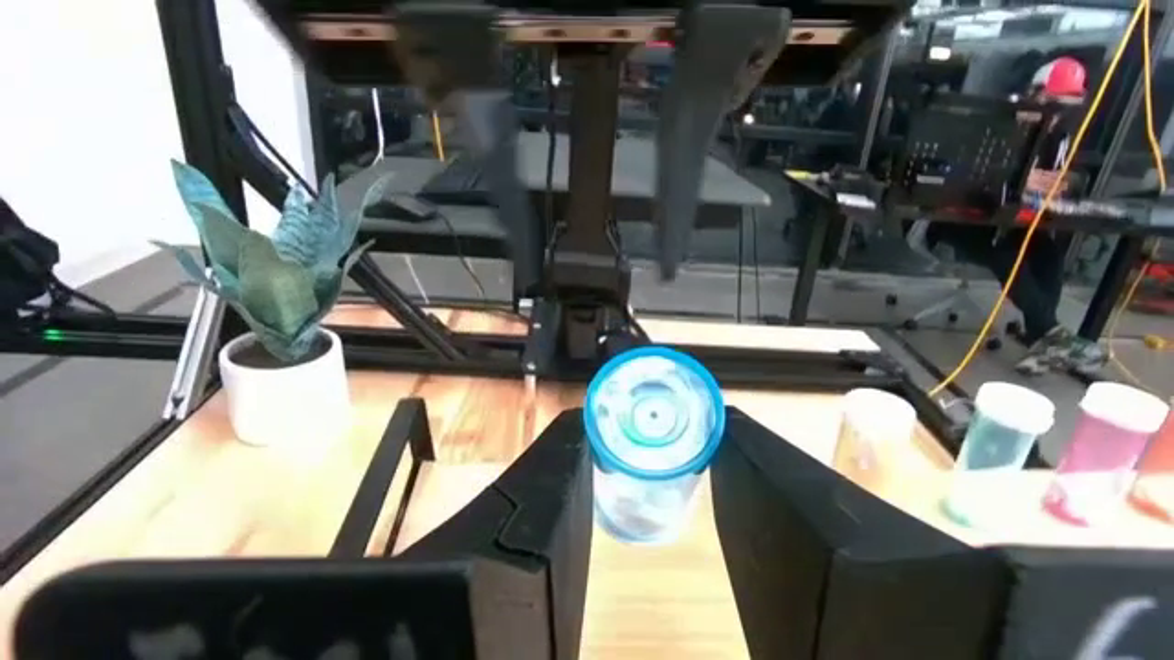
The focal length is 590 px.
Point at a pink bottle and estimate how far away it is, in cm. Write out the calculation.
Location: (1123, 413)
Edge pixels: (1068, 519), (1133, 389)
Size in the image = sqrt((1133 - 1068)^2 + (519 - 389)^2) = 145 px
Actual size: about 6.6 cm
Depth = focal length * actual size / size in the image = 590 * 6.6 / 145 = 26.9 cm
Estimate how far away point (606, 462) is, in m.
0.095
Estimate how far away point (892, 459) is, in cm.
23.2
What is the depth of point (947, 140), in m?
2.007
